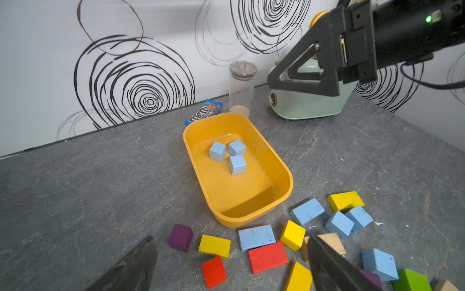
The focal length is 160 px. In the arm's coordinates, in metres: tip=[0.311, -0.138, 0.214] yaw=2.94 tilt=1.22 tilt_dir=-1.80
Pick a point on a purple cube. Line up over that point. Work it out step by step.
Purple cube: pixel (180, 236)
Where the gripper would land: (224, 279)
Offset right in the image ≈ -0.072 m
Offset up in the image ≈ 0.052 m
Image right, in the arm's axes = (cos(yaw), sin(yaw)) = (cos(2.94), sin(2.94)) = (-0.980, 0.200)
Image up, in the arm's axes = (-sin(yaw), cos(yaw)) = (-0.200, -0.980)
Move = offset right × image right + offset up × image up = -0.072 × (-0.980, 0.200) + 0.052 × (-0.200, -0.980) = (0.060, -0.065) m
Goal = tip + move = (0.311, -0.138) + (0.060, -0.065) = (0.371, -0.203) m
Distance to move = √(0.060² + (-0.065)²) = 0.088 m
Already lined up (within 0.02 m)? 0.088 ≥ 0.02, so no
